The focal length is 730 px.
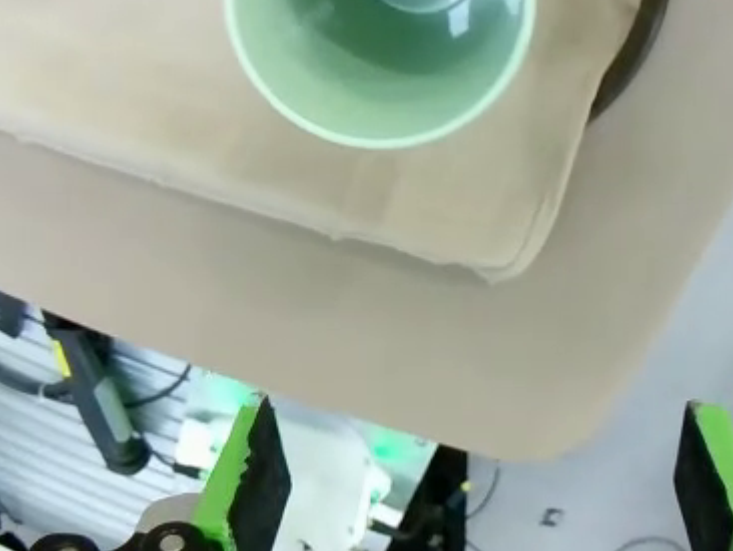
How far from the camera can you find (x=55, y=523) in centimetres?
86.9

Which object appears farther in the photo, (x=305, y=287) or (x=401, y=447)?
(x=401, y=447)

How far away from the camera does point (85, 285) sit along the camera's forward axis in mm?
470

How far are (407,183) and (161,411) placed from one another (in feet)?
1.49

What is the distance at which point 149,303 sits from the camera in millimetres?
469

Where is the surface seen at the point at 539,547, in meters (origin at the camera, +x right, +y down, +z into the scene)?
(0.456, 0.751, 1.851)

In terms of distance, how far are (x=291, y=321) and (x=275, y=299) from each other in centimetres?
1.8

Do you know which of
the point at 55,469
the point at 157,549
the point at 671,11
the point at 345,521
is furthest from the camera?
the point at 55,469

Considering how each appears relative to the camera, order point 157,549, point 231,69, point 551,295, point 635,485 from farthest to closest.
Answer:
point 635,485 > point 551,295 > point 231,69 > point 157,549

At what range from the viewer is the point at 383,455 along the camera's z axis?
682 millimetres

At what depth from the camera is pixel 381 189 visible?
38.0 cm

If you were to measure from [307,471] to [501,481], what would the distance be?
122.2cm

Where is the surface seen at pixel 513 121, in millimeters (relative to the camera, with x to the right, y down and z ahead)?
(74, -79, 358)

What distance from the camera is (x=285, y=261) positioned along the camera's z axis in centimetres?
43.6

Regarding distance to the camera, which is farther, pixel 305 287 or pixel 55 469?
pixel 55 469

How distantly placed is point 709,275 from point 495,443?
1.09 meters

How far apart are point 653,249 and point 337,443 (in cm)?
37.2

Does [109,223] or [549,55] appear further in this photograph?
[109,223]

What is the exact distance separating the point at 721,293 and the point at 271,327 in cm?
122.6

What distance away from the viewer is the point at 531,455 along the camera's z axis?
0.49 m

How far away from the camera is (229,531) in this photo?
0.368 feet

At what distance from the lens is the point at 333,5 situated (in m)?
0.28

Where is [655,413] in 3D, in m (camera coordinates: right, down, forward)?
(0.664, 0.329, 1.570)
